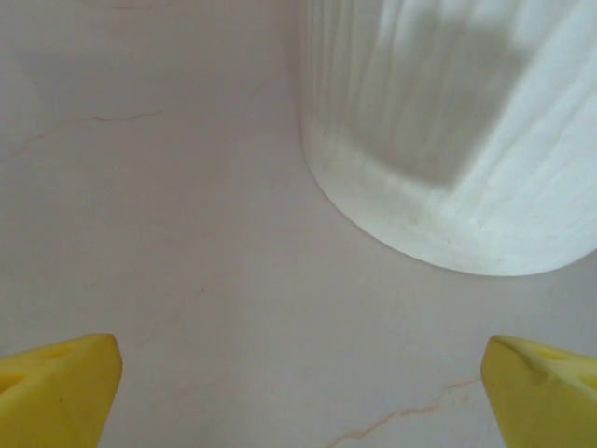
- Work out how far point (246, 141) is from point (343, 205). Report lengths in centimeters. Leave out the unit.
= 8.9
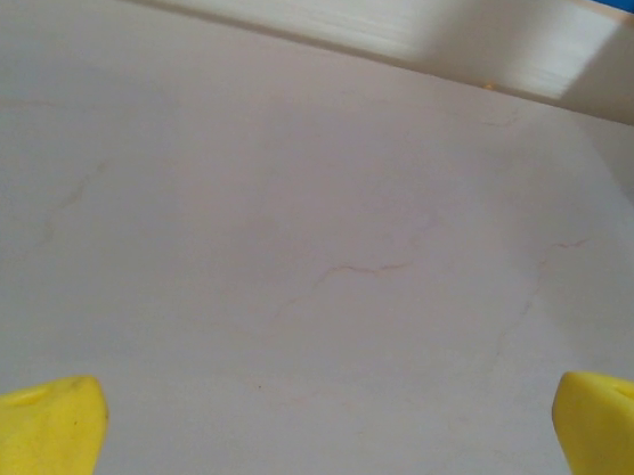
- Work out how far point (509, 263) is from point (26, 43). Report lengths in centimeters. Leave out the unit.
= 50.3
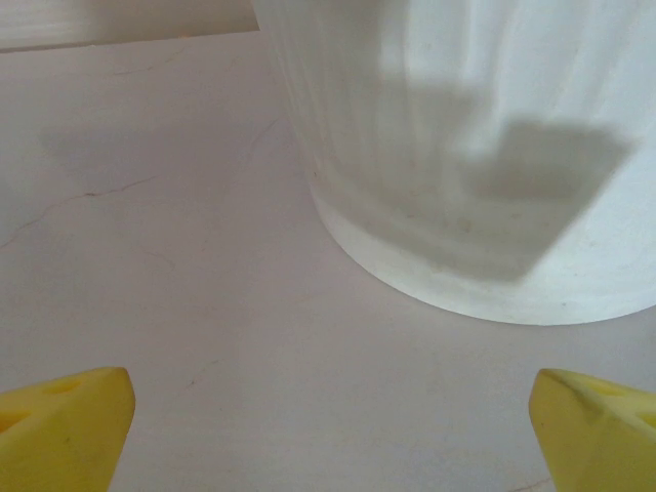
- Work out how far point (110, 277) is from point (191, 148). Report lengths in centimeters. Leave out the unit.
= 11.0
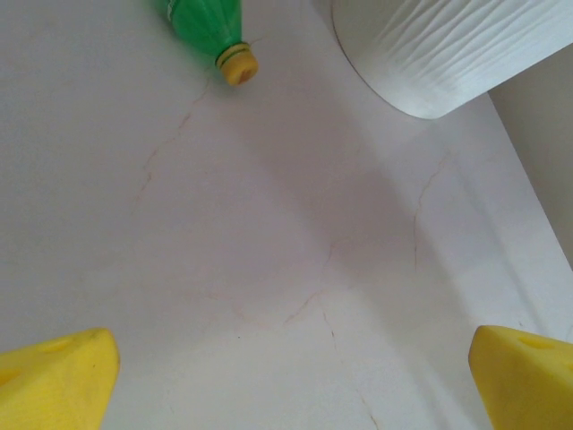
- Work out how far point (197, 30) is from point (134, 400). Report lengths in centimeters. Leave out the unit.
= 26.8
